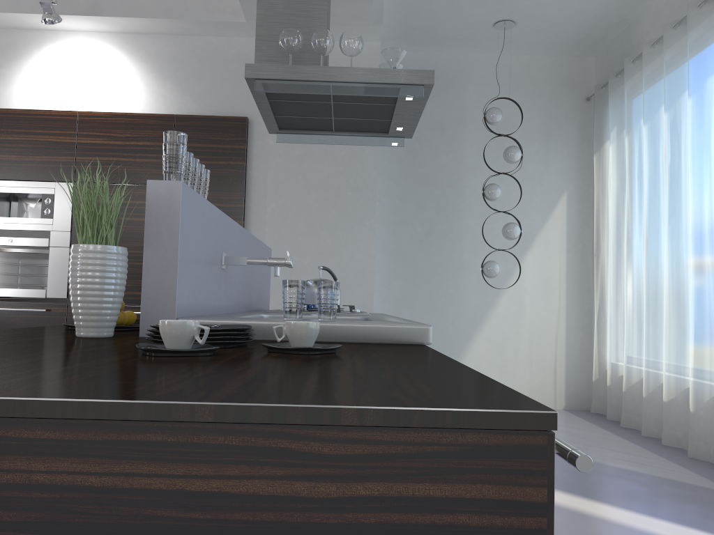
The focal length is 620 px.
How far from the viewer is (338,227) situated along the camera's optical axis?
17.0ft

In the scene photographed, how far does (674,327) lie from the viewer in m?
4.41

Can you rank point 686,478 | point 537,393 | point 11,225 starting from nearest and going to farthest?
point 686,478, point 11,225, point 537,393

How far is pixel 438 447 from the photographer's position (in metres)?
0.66

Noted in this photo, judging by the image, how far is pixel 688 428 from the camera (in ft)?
14.1

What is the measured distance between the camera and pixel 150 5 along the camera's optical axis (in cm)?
495

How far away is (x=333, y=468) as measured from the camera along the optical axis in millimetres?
659

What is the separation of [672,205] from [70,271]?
13.7 ft

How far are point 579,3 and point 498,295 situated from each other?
8.77ft

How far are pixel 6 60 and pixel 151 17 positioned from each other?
4.45 ft

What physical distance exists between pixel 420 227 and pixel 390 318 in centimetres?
362

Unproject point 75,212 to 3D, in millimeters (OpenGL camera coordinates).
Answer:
(-767, 151, -1685)

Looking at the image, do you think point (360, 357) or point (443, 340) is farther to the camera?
point (443, 340)

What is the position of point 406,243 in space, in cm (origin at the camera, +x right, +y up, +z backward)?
(48, 24, -605)

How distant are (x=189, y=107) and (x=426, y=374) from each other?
4745mm

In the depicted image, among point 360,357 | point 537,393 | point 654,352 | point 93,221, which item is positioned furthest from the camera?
point 537,393

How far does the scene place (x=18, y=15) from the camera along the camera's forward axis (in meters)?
4.97

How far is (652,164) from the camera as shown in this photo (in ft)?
15.7

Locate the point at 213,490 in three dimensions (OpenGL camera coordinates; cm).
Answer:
(-15, -24, -65)

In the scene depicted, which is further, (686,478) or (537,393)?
(537,393)

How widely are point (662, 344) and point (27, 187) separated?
518cm

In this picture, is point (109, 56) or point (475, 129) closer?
point (109, 56)

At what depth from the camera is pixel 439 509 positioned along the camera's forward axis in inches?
25.9
